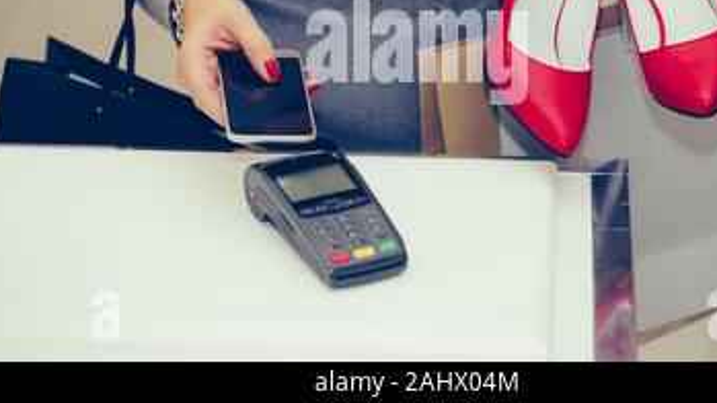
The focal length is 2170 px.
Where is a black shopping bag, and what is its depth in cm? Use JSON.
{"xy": [97, 99], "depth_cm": 191.2}
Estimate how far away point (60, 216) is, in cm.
172.2
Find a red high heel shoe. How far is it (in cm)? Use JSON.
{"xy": [553, 7], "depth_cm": 195.7}
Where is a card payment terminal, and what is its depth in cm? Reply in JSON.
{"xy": [327, 216], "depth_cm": 167.2}
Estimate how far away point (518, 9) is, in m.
1.942
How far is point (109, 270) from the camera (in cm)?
165.5
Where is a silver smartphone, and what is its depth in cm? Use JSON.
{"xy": [266, 101], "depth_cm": 176.8}
